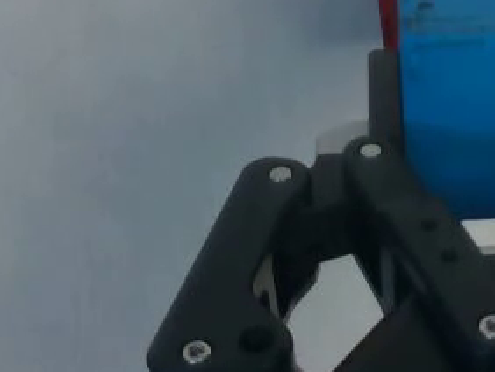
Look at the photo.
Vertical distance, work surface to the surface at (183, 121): 0 millimetres
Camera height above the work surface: 298 millimetres
